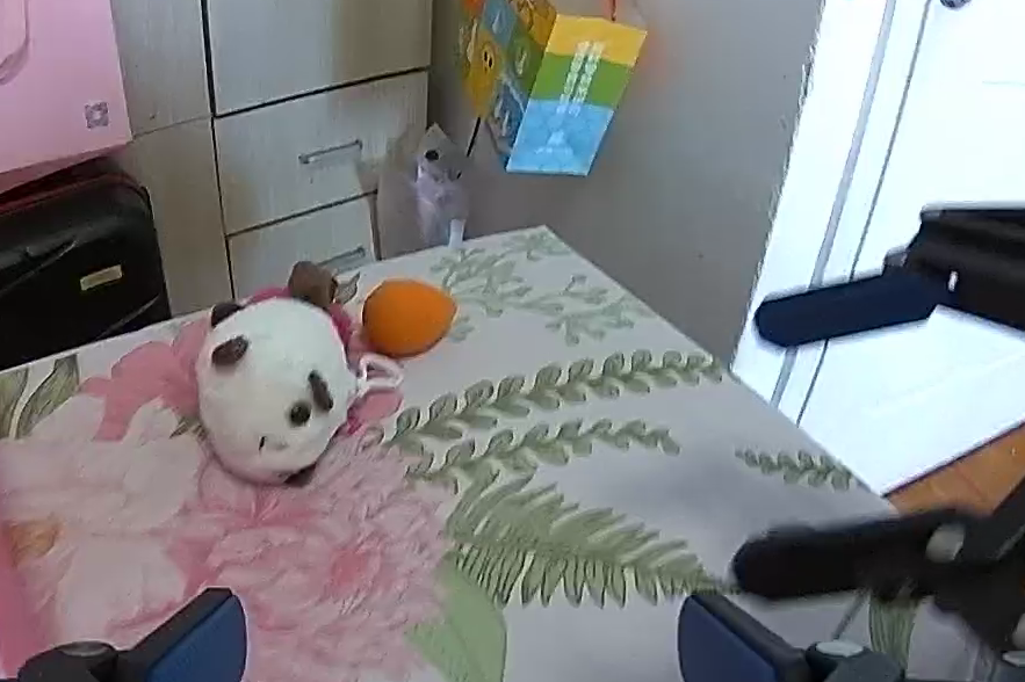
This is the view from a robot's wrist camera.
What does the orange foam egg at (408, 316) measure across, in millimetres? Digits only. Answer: 47
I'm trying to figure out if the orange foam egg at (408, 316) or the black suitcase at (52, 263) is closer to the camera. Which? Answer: orange foam egg
